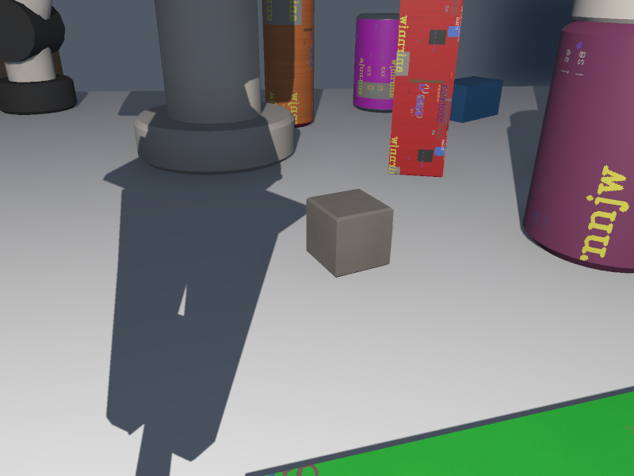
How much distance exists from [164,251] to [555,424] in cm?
20.9

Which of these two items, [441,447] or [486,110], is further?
[486,110]

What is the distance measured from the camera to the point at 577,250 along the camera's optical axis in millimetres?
268

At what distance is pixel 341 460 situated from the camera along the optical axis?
0.15 meters

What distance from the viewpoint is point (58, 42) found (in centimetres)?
62.1

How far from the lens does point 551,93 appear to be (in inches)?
10.68

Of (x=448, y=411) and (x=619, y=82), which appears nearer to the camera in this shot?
(x=448, y=411)

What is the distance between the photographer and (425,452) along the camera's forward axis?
5.90 inches

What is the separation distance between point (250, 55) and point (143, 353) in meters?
0.28

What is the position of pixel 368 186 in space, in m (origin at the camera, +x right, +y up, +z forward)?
(0.039, 0.039, 0.387)

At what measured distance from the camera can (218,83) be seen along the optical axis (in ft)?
1.32

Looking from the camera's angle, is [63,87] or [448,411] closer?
[448,411]

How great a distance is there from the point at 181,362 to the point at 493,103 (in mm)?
530

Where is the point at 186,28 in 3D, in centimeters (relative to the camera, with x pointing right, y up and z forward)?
(-9.8, 15.7, 38.5)

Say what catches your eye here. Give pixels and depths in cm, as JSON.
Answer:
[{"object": "cube", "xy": [349, 232], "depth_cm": 25.2}, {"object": "block", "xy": [475, 98], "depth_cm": 58.1}]

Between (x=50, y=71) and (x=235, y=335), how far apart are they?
542 mm

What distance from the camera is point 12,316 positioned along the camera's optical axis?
228 millimetres

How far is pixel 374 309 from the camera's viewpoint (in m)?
0.23
